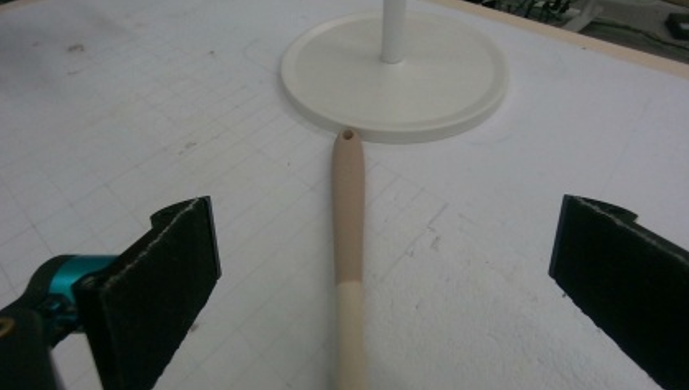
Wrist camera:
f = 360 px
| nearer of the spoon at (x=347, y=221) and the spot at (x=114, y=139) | the spoon at (x=347, y=221) |
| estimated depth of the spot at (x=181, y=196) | 23.9cm |
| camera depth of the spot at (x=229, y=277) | 20.4cm |
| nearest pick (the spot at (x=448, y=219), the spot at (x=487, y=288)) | the spot at (x=487, y=288) |
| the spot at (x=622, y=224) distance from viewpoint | 7.1cm |
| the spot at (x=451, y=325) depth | 18.3cm |
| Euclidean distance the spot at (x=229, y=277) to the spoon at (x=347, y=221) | 7.5cm |
